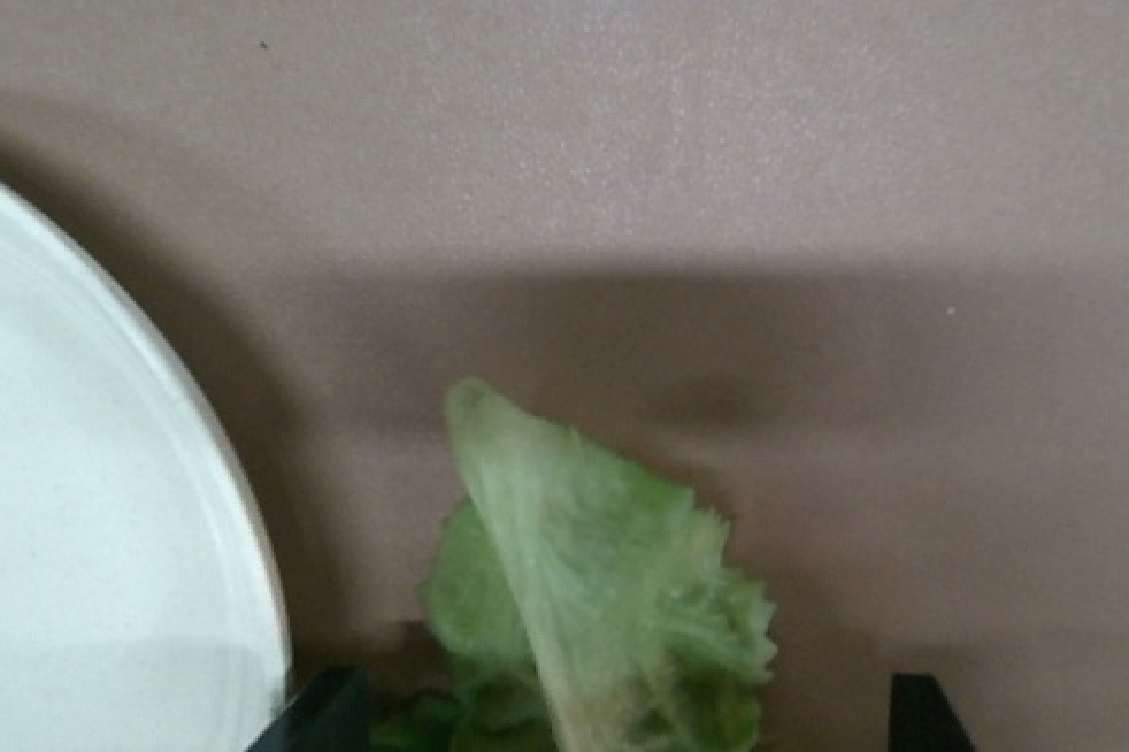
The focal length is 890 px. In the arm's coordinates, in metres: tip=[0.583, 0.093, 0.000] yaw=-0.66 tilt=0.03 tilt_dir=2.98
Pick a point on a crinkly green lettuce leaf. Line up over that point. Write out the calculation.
Crinkly green lettuce leaf: at (598, 596)
Where the gripper would land: (636, 695)
Gap right in the picture ≈ -0.005 m
Gap up in the picture ≈ 0.026 m
Picture right, in the arm's axes = (cos(yaw), sin(yaw)) = (cos(-0.66), sin(-0.66)) = (0.790, -0.613)
Picture up, in the arm's axes = (-sin(yaw), cos(yaw)) = (0.613, 0.790)
Move = gap right × picture right + gap up × picture up = -0.005 × (0.790, -0.613) + 0.026 × (0.613, 0.790) = (0.012, 0.024) m
New position = tip + move = (0.583, 0.093) + (0.012, 0.024) = (0.595, 0.117) m
Distance to move = √(0.012² + 0.024²) = 0.027 m
Lined up to begin with (within 0.02 m)? 0.027 ≥ 0.02, so no
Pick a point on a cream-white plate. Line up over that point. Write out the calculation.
Cream-white plate: at (70, 576)
Where the gripper would land: (636, 695)
Gap right in the picture ≈ -0.105 m
Gap up in the picture ≈ 0.024 m
Picture right, in the arm's axes = (cos(yaw), sin(yaw)) = (cos(-0.66), sin(-0.66)) = (0.790, -0.613)
Picture up, in the arm's axes = (-sin(yaw), cos(yaw)) = (0.613, 0.790)
Move = gap right × picture right + gap up × picture up = -0.105 × (0.790, -0.613) + 0.024 × (0.613, 0.790) = (-0.068, 0.083) m
New position = tip + move = (0.583, 0.093) + (-0.068, 0.083) = (0.515, 0.176) m
Distance to move = √((-0.068)² + 0.083²) = 0.107 m
Lined up to begin with (within 0.02 m)? 0.107 ≥ 0.02, so no
